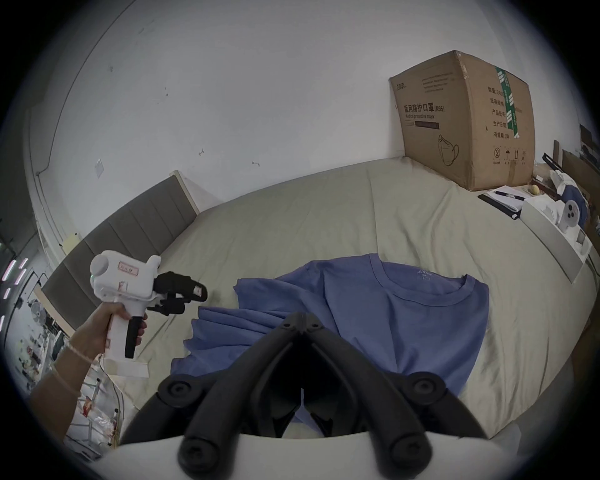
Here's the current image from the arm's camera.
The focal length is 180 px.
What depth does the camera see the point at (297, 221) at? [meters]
Roughly 0.565 m
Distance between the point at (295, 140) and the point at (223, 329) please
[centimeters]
Roughly 98.4 cm
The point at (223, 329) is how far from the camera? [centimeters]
Roughly 25.5 cm
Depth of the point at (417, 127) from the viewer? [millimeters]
Roughly 641 mm
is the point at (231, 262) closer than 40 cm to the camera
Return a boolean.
False
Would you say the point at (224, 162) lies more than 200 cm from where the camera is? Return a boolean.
False
